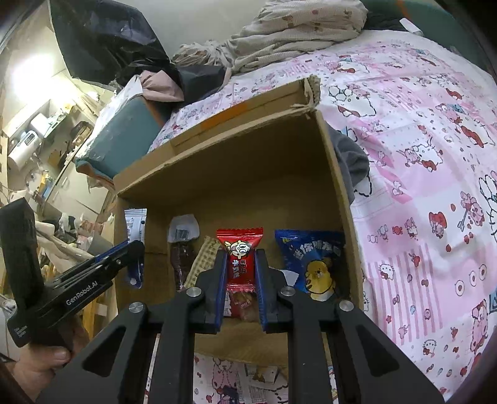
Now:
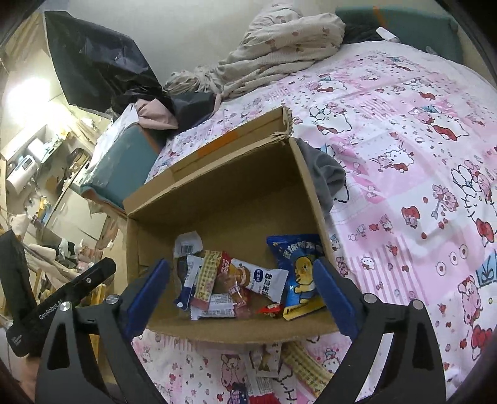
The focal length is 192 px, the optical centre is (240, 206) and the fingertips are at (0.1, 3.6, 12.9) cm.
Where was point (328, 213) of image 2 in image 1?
[350, 206]
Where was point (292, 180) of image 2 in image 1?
[311, 162]
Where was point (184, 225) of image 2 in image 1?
[181, 206]
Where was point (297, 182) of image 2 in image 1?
[318, 166]
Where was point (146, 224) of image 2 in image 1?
[137, 203]
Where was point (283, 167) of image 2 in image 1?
[302, 145]
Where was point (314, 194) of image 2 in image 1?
[341, 180]
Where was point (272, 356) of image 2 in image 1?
[269, 368]
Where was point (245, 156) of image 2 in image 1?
[258, 128]
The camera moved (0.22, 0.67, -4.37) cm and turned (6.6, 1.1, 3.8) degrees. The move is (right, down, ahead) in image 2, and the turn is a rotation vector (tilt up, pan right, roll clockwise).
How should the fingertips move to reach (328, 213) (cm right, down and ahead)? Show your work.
In image 1: (350, 206)
Lens distortion: too large to triangulate
Depth ≈ 24.5 cm
Right of the camera ≈ 12.2 cm
Down from the camera ≈ 0.9 cm
Offset = (right, down, depth) − fingertips = (12.2, 0.9, 24.5) − (0.1, 3.6, 12.9) = (12.1, -2.7, 11.6) cm
Would the fingertips close on that exact spot? no
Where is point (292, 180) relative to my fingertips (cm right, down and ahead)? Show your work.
In image 1: (311, 162)
Lens distortion: too large to triangulate
Depth ≈ 25.1 cm
Right of the camera ≈ 7.0 cm
Down from the camera ≈ -3.5 cm
Offset = (right, down, depth) − fingertips = (7.0, -3.5, 25.1) − (0.1, 3.6, 12.9) = (6.9, -7.1, 12.2) cm
Would the fingertips close on that exact spot? no
